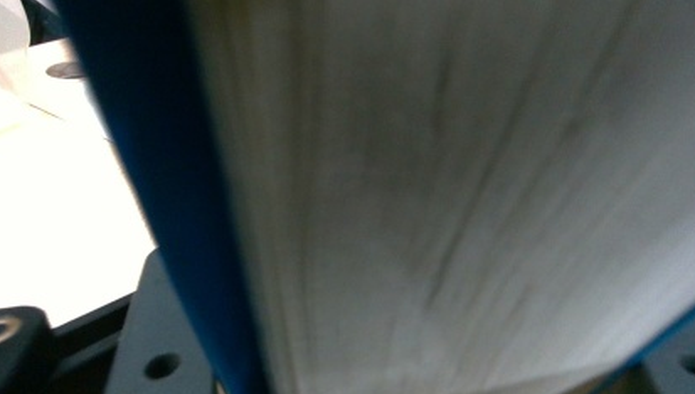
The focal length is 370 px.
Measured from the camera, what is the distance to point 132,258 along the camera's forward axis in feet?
0.739

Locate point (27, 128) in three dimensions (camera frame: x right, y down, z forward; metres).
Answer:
(-0.271, -0.058, 0.309)

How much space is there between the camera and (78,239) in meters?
0.230

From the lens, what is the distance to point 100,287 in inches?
8.16

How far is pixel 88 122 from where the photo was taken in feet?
1.070

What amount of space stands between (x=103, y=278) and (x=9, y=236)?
72 millimetres

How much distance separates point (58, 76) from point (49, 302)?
0.297 m

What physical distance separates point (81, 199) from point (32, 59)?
0.870 feet

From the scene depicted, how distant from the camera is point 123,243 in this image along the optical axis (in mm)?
233

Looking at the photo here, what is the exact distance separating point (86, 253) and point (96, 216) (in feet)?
0.109

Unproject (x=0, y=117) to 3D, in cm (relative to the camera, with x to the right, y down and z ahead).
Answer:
(-30.0, -6.9, 31.7)

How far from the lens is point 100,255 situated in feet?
0.733

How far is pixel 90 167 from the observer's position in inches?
11.13

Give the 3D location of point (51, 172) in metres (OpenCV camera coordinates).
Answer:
(-0.221, -0.018, 0.273)

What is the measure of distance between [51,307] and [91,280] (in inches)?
0.85

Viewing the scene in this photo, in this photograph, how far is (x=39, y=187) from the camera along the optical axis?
0.850 feet

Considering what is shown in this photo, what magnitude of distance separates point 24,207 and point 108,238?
66 millimetres

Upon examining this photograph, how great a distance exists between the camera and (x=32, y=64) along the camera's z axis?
394 mm
